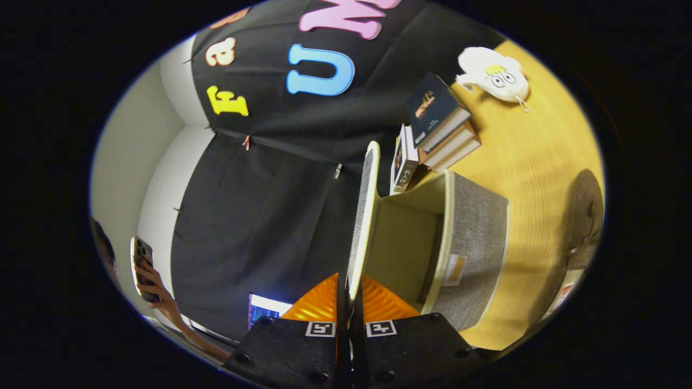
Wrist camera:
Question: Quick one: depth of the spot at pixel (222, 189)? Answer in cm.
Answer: 97.3 cm

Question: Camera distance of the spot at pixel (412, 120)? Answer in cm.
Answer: 41.0 cm

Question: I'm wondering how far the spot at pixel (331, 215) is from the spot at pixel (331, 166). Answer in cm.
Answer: 37.7 cm

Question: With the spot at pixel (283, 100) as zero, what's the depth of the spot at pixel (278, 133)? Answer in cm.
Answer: 26.6 cm

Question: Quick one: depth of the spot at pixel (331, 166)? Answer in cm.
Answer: 115.9 cm

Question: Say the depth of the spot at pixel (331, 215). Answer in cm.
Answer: 108.0 cm

